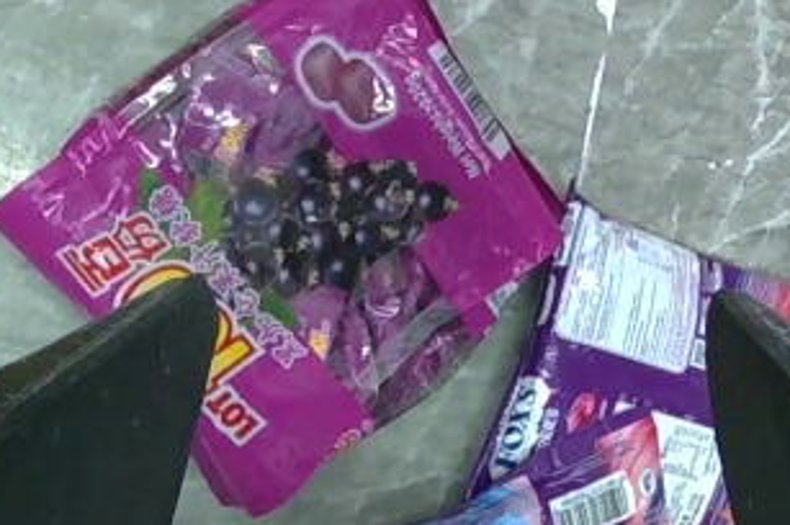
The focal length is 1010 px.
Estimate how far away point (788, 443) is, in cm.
10.9
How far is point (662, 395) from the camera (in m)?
0.418
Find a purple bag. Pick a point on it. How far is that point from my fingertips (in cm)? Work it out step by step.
Where the fingertips would meet: at (455, 306), depth: about 14.9 cm
Purple bag: at (312, 160), depth: about 33.7 cm
Forward = object depth - fingertip depth = 33.7 - 14.9 = 18.8 cm
Right of the fingertips: about -5.5 cm
Down from the fingertips: about -2.6 cm
Total distance = sqrt(forward^2 + right^2 + down^2) = sqrt(18.8^2 + (-5.5)^2 + (-2.6)^2) = 19.8 cm
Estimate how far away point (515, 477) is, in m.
0.385
